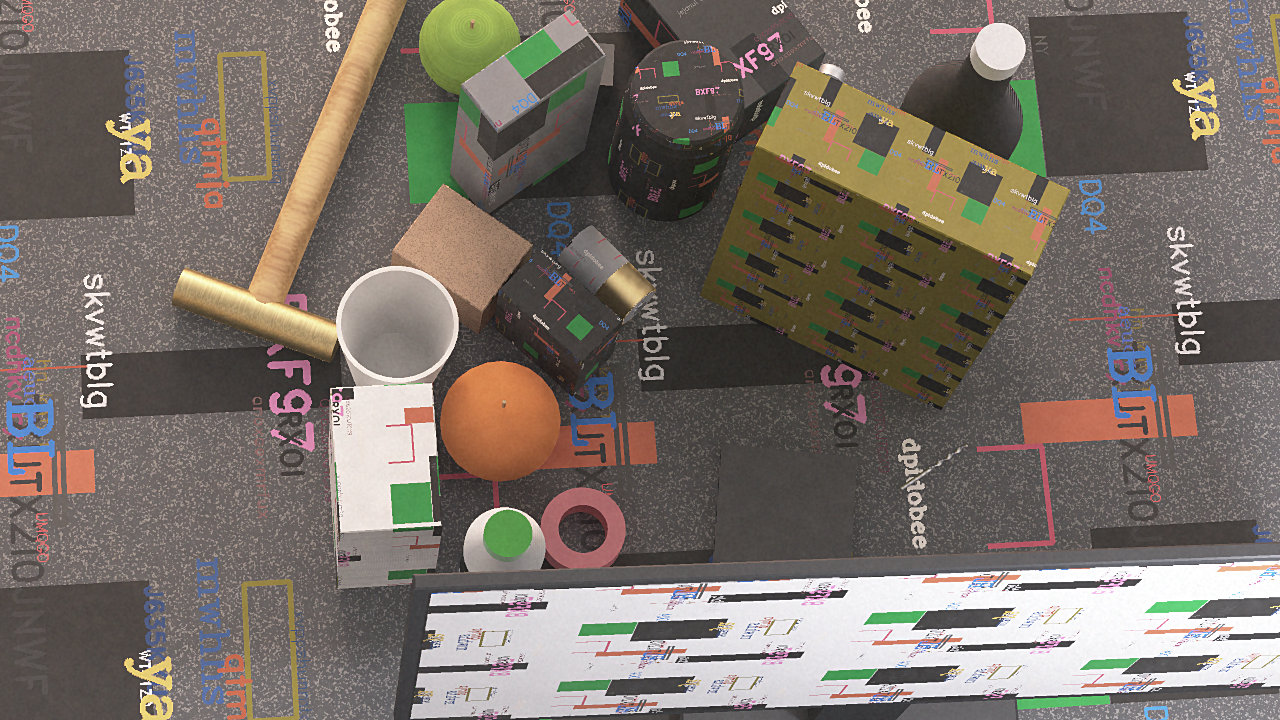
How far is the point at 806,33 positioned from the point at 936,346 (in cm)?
24.4

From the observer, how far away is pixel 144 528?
6.906 ft

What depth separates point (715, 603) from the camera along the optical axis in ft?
5.507

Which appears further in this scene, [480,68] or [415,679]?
[480,68]

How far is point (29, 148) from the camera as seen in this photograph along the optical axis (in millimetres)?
2172

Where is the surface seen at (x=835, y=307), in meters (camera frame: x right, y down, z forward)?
(0.125, -0.034, 2.095)

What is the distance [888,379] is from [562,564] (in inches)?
9.99

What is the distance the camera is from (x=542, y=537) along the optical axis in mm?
2043

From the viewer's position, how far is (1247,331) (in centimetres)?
221.9

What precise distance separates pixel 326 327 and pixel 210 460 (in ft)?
0.375

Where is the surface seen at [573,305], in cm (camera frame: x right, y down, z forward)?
(-4.3, -3.5, 209.5)

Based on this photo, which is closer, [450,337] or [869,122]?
[869,122]

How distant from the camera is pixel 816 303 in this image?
82.81 inches

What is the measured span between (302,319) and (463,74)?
0.195 metres

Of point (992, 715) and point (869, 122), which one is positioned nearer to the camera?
point (869, 122)

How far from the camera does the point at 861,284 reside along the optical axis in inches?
80.28

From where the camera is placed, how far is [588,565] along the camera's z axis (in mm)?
2107
